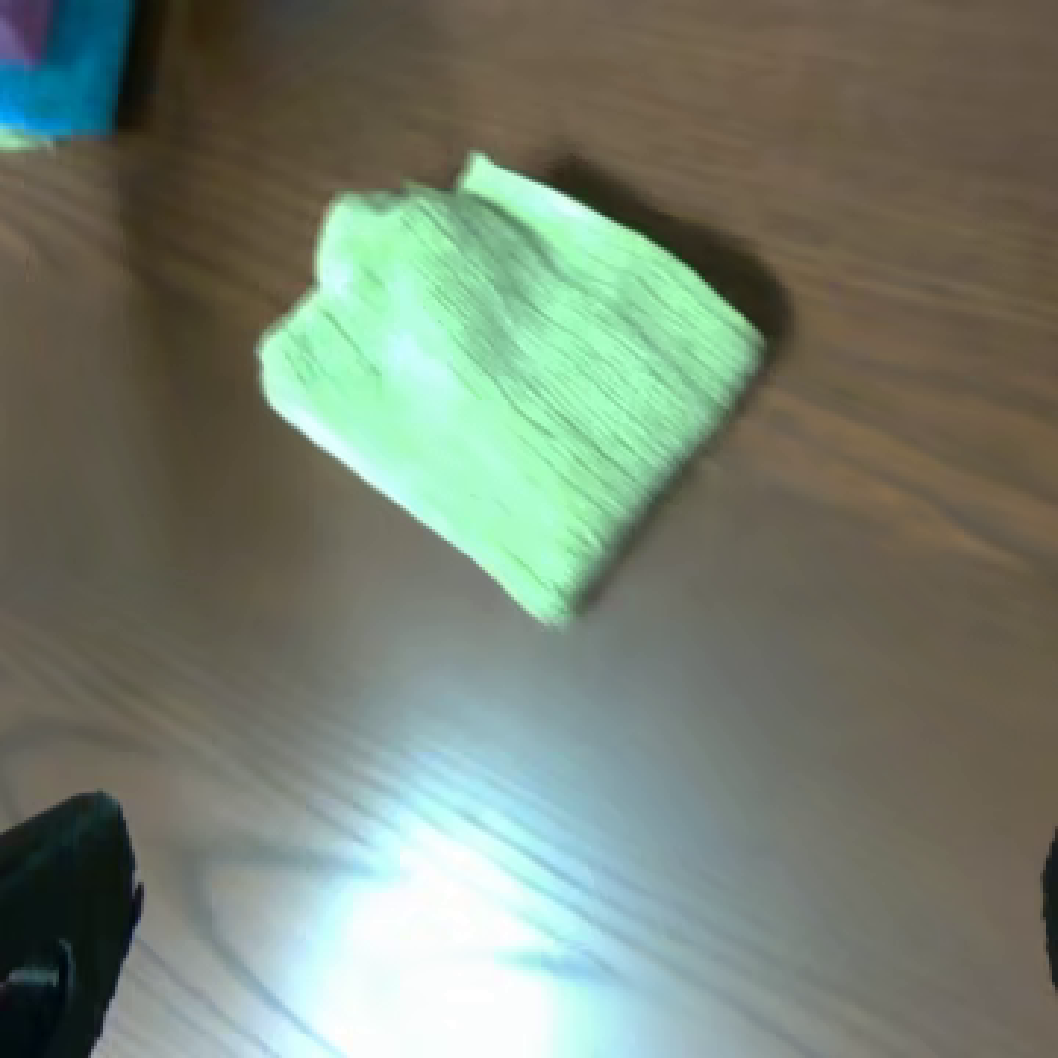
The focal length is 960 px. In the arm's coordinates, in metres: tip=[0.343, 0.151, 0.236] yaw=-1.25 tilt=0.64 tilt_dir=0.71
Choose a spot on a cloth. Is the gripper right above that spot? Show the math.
Cloth: pixel (512, 362)
Going straight down, the gripper lands at: (777, 737)
Gap right in the picture ≈ -0.079 m
Gap up in the picture ≈ 0.125 m
Picture right, in the arm's axes = (cos(yaw), sin(yaw)) = (cos(-1.25), sin(-1.25)) = (0.315, -0.949)
Picture up, in the arm's axes = (-sin(yaw), cos(yaw)) = (0.949, 0.315)
Move = gap right × picture right + gap up × picture up = -0.079 × (0.315, -0.949) + 0.125 × (0.949, 0.315) = (0.094, 0.114) m
Target = tip + move = (0.343, 0.151) + (0.094, 0.114) = (0.437, 0.265) m
Length of the move = √(0.094² + 0.114²) = 0.148 m
Lined up (within 0.02 m)? 0.148 ≥ 0.02, so no
